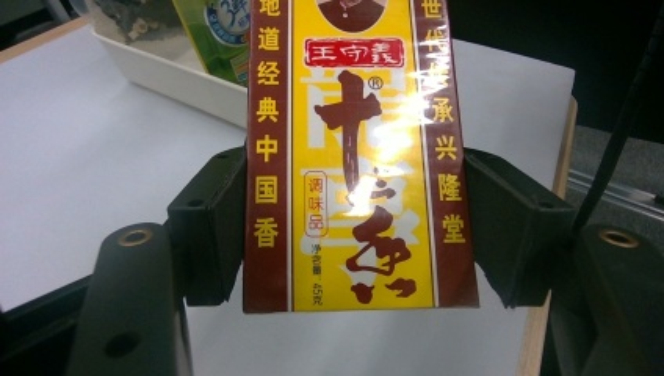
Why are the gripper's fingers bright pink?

They aren't pink; they're dark, nearly black.

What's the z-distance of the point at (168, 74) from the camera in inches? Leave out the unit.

10.2

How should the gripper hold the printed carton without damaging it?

Grip its sides gently to avoid crushing it.

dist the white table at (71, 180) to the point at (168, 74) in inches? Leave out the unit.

4.1

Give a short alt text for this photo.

Gripper holding a Chinese seasoning box over a white surface

